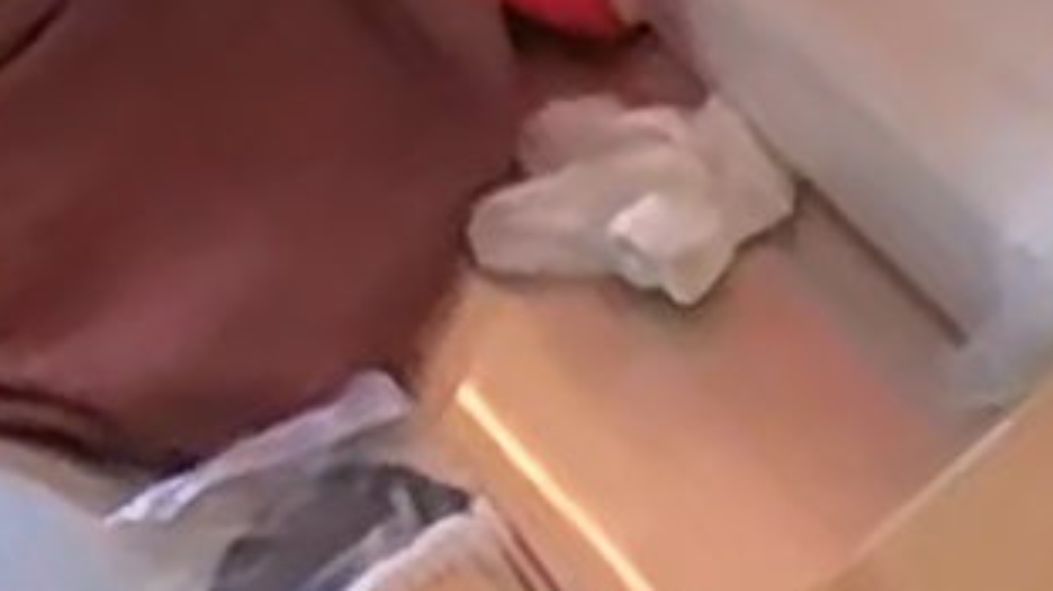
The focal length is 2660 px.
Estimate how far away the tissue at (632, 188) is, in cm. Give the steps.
Edges: (521, 163), (794, 210)
Physical size ≈ 6.0 cm
Size in the image = sqrt((794 - 521)^2 + (210 - 163)^2) = 277 px
Distance = focal length * physical size / size in the image = 2660 * 6.0 / 277 = 57.6 cm
